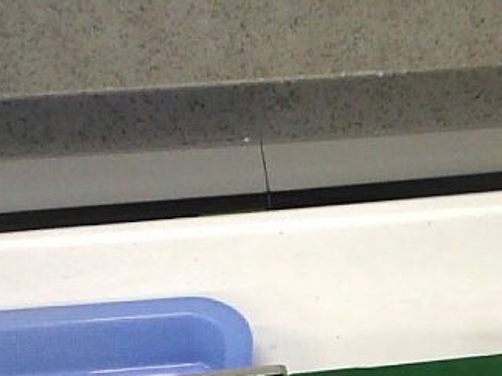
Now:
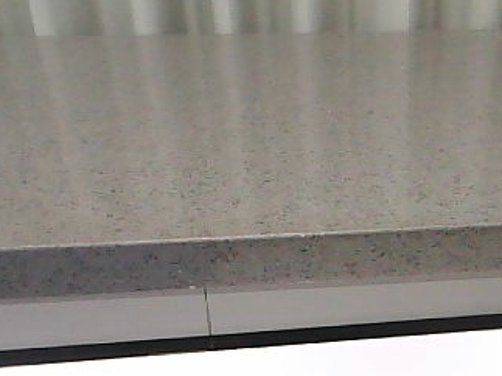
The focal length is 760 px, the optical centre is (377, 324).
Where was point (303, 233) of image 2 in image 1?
[381, 71]
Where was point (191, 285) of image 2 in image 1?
[246, 137]
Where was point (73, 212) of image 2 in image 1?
[97, 41]
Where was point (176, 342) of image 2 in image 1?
[230, 200]
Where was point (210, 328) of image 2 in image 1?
[268, 184]
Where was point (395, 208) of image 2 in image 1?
[493, 33]
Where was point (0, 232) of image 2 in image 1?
[14, 71]
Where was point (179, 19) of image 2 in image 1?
out of view
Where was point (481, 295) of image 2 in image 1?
out of view
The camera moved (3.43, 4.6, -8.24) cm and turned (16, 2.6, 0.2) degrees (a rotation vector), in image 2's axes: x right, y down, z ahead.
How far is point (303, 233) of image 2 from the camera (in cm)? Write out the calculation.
Match in image 1: (381, 71)
Lens distortion: small
Corrected for the turn = (381, 71) rotated by (-16, -2.6, -0.2) degrees = (346, 292)
Parallax in y = 292 - 233 = 59 px
Pixels from centre = 292 - 324 = -32 px
Depth = (focal length * move down - pixels from centre * move ahead) / parallax = (760 * 4.6 - (-32) * (-8.24)) / 59 = (3496 - 263.68) / 59 = 3232.32 / 59 = 54.8 cm
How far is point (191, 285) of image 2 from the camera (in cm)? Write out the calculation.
Match in image 1: (246, 137)
Lens distortion: small
Corrected for the turn = (246, 137) rotated by (-16, -2.6, -0.2) degrees = (214, 353)
Parallax in y = 353 - 285 = 68 px
Pixels from centre = 353 - 324 = 29 px
Depth = (focal length * move down - pixels from centre * move ahead) / parallax = (760 * 4.6 - 29 * (-8.24)) / 68 = (3496 - (-238.96)) / 68 = 3734.96 / 68 = 54.9 cm
